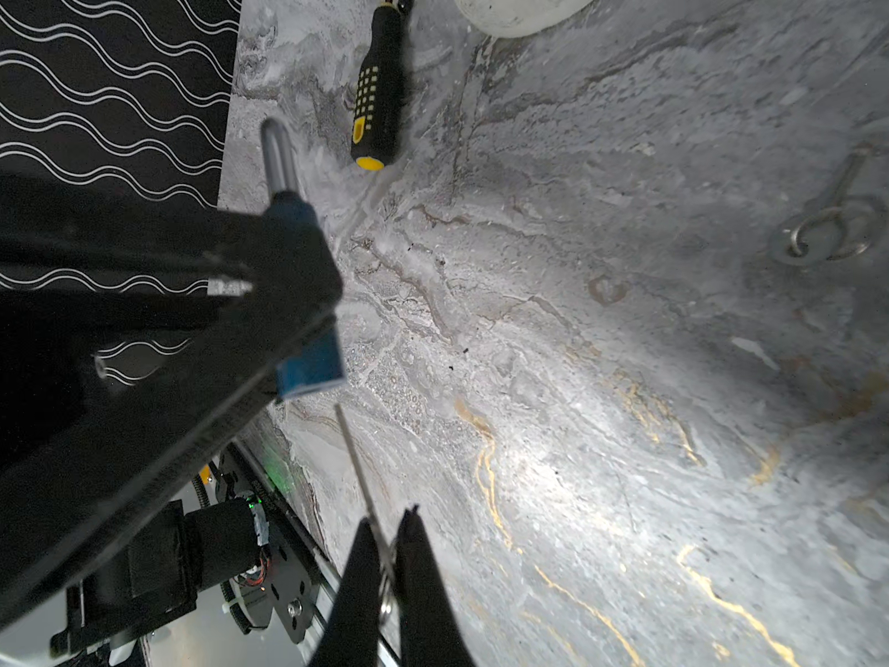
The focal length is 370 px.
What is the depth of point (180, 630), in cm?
55.2
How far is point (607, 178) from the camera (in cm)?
15.9
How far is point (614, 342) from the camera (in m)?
0.157
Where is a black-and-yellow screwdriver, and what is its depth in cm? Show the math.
Pixel: (380, 84)
Opposite edges: (358, 81), (405, 87)
Apparent size = sqrt((405 - 358)^2 + (87 - 81)^2) = 47 px
Real size: about 3.0 cm
Distance = focal length * real size / apparent size = 370 * 3.0 / 47 = 23.6 cm
